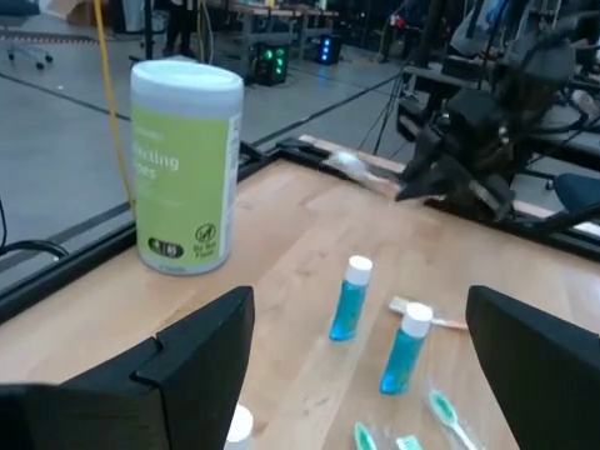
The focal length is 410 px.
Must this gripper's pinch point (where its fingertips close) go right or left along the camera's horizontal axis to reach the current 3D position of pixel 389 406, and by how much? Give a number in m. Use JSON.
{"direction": "right", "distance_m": 0.063}

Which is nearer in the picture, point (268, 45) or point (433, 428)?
point (433, 428)

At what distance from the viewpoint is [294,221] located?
0.607 meters

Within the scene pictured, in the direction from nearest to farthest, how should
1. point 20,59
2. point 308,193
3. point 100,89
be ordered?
point 308,193, point 100,89, point 20,59

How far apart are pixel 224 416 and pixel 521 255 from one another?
2.142ft

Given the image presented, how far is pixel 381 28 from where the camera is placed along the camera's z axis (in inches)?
231.42

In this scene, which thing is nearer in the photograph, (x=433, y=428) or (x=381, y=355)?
(x=433, y=428)

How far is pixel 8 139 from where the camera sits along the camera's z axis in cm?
261.2

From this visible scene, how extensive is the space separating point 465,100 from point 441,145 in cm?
5.6

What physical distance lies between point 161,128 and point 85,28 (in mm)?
6151

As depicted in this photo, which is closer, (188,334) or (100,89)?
(188,334)

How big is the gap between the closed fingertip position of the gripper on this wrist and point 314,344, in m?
0.312

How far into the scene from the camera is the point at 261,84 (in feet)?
15.872

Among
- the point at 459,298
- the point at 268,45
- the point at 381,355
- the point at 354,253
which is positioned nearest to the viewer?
the point at 381,355

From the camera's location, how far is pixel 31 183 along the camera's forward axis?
2.212 meters

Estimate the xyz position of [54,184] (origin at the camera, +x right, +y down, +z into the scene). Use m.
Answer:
(-1.315, -0.217, 2.235)

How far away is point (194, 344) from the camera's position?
0.240ft

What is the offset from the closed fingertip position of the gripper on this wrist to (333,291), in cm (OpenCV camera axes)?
(2.4, 5.9, 37.1)

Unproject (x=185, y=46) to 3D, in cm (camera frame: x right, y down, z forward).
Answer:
(-127.7, -199.9, 462.0)

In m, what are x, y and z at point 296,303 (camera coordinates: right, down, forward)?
(-0.003, 0.087, 0.453)

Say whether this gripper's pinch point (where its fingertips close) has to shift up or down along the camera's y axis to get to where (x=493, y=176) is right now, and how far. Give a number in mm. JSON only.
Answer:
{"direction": "up", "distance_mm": 73}

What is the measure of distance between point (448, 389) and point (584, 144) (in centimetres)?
104.2

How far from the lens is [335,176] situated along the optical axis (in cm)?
77.6

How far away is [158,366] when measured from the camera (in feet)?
0.214

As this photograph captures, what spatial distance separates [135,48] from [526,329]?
5.959m

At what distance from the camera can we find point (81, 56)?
453.8 centimetres

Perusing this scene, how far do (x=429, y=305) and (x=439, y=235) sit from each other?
0.187 metres
